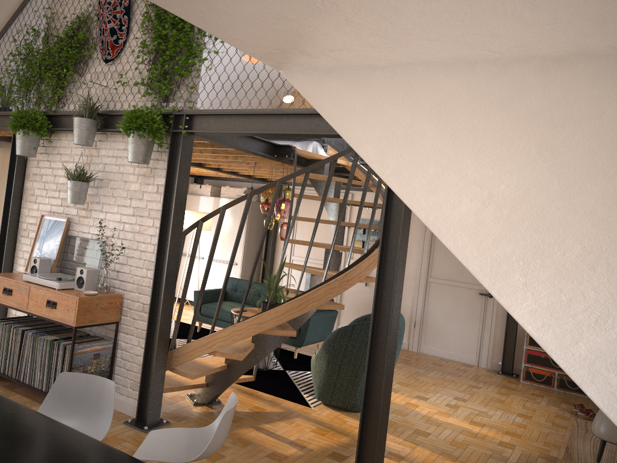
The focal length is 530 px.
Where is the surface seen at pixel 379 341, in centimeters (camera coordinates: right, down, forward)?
(44, 83, 333)

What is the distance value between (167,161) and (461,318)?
5206mm

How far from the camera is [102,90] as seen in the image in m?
4.89

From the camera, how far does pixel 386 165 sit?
1.42 m

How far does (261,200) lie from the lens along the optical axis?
662 cm

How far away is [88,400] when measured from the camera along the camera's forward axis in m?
2.65

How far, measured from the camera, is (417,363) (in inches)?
289

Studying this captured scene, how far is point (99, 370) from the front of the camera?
4421 millimetres

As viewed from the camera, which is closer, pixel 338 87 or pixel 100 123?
pixel 338 87

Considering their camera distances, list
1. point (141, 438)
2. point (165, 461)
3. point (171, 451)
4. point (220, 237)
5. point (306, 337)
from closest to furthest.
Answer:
point (165, 461)
point (171, 451)
point (141, 438)
point (306, 337)
point (220, 237)

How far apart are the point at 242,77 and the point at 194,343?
5275 mm

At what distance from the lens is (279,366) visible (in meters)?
6.39

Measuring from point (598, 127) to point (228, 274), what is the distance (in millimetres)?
3427

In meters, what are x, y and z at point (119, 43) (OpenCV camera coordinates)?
(-1.70, -1.49, 4.79)

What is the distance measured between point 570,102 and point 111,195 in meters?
4.26

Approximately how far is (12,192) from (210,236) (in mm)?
4392

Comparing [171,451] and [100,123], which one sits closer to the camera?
[171,451]

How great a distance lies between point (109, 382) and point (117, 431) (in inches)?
67.8

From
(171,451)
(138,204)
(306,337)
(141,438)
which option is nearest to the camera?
(171,451)

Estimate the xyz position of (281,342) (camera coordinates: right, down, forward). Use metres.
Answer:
(-0.23, 1.17, 4.65)

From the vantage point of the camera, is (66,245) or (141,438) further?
(66,245)

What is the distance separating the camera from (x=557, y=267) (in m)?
1.19

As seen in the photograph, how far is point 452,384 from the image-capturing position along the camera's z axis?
6.45 metres
